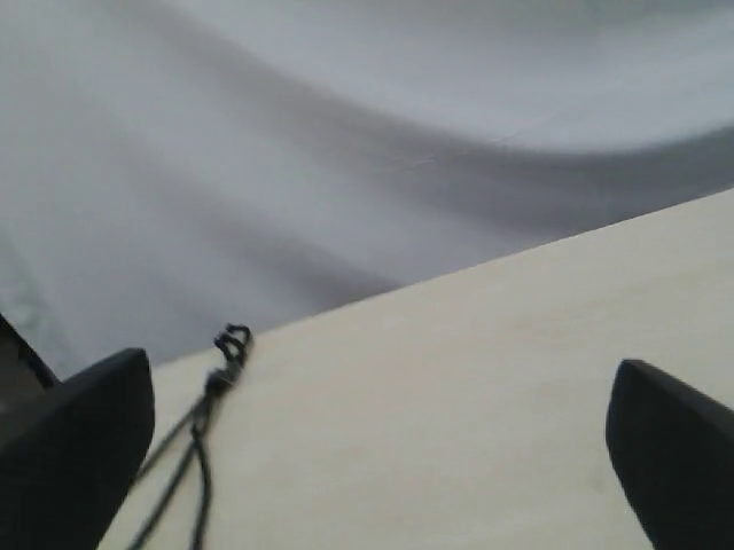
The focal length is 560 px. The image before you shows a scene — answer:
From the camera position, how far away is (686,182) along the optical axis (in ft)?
2.314

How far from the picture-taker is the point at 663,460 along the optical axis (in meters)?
0.101

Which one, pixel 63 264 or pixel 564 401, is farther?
pixel 63 264

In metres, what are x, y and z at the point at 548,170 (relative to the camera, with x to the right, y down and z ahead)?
(0.236, -0.106, 0.730)

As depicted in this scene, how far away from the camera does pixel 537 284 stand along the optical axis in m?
0.583

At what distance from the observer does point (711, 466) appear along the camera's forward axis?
0.088 meters

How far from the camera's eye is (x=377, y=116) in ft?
2.424

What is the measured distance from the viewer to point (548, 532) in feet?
1.085

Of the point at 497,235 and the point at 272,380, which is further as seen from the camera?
the point at 497,235

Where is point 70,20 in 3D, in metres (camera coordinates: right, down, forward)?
(-0.400, -0.315, 0.773)

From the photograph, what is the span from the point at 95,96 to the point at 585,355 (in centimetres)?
72.1

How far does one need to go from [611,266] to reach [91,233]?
2.455ft

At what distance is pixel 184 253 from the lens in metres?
0.882

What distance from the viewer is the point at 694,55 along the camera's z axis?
2.174 ft

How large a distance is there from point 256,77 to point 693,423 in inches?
28.94

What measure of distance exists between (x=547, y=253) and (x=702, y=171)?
0.238 meters

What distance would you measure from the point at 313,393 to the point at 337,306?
0.338 meters

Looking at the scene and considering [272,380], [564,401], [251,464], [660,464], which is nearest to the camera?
[660,464]

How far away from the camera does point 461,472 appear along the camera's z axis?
0.397 m

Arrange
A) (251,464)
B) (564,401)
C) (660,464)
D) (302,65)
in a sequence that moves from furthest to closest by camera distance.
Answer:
(302,65), (251,464), (564,401), (660,464)

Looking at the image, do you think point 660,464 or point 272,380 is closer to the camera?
point 660,464

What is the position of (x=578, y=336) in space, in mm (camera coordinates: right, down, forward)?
(180, 71, 481)

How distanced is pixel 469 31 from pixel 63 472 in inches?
27.35
